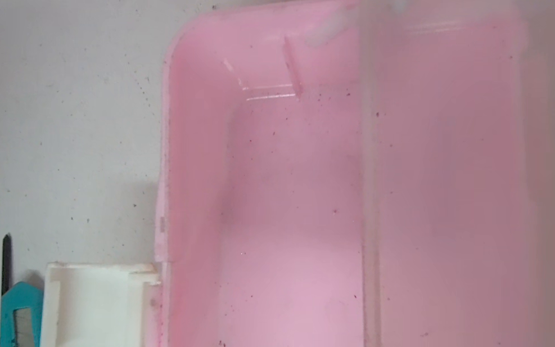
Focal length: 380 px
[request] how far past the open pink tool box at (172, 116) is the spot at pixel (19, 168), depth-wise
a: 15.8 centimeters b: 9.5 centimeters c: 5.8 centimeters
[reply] b: 9.5 centimeters
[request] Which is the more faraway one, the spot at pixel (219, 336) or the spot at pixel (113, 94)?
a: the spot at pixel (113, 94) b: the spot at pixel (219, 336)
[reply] a: the spot at pixel (113, 94)
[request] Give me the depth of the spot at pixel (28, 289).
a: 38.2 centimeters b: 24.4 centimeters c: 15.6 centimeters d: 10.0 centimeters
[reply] b: 24.4 centimeters
